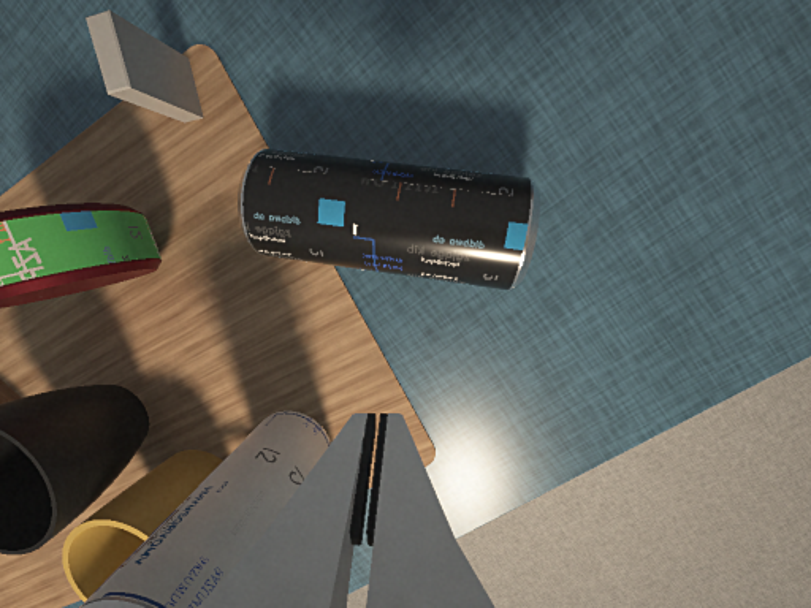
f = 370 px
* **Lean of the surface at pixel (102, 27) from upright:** 89°
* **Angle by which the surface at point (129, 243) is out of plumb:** 0°
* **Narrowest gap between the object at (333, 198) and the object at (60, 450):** 145 mm
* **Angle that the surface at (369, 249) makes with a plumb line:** 58°
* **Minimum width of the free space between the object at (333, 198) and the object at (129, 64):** 55 mm
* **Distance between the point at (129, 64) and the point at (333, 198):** 111 mm
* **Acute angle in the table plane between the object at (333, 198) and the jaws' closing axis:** 7°
